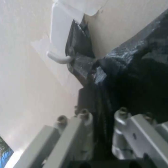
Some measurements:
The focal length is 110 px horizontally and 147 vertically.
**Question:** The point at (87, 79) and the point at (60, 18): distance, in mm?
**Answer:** Somewhere around 72 mm.

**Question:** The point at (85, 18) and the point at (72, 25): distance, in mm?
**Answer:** Somewhere around 22 mm.

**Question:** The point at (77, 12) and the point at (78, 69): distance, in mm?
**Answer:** Somewhere around 54 mm.

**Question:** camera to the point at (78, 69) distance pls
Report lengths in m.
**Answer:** The camera is 0.12 m from the point at (78, 69).

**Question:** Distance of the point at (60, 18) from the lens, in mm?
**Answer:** The depth is 143 mm.

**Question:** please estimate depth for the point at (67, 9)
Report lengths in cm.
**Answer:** Around 14 cm.

